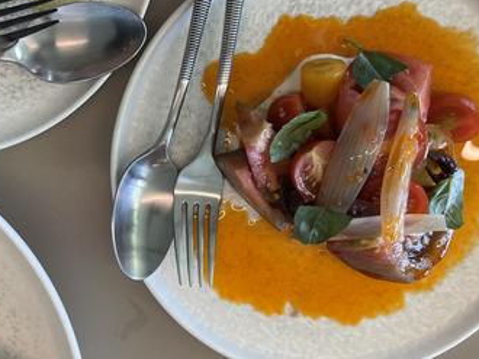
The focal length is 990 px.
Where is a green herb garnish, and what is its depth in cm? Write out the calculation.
Position in the image: (449, 199)
Edge pixels: (447, 226), (456, 170)
Apparent span = √((456 - 447)² + (226 - 170)²) = 57 px
Actual span ≈ 2.7 cm
Depth = focal length × actual span / apparent span = 990 × 2.7 / 57 = 46.9 cm
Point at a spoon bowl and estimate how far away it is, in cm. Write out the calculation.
Position in the image: (80, 42)
Edge pixels: (0, 58), (145, 26)
Apparent span = √((145 - 0)² + (58 - 26)²) = 148 px
Actual span ≈ 7.4 cm
Depth = focal length × actual span / apparent span = 990 × 7.4 / 148 = 49.5 cm
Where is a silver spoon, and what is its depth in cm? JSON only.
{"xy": [156, 163], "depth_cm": 49.7}
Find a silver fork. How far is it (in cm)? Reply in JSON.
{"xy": [205, 169], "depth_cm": 49.8}
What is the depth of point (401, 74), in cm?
48.4
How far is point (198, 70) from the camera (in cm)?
50.1
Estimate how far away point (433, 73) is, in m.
0.501
